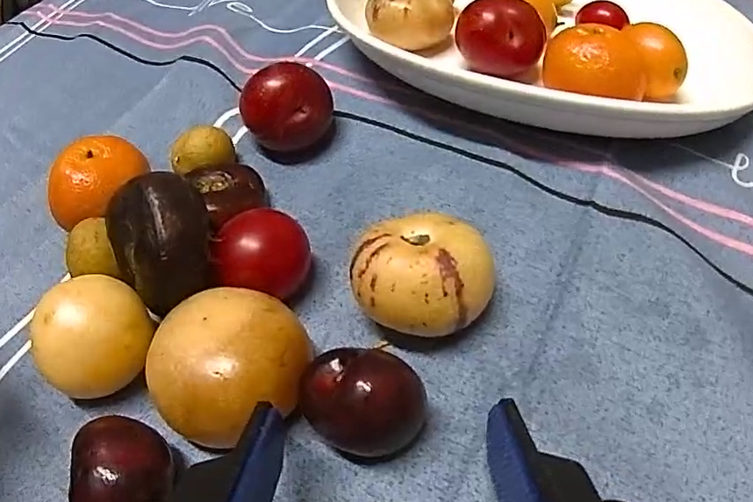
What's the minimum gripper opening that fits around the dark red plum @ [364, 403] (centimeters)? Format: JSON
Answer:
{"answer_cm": 3.2}
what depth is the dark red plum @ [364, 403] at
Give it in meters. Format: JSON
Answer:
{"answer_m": 0.122}
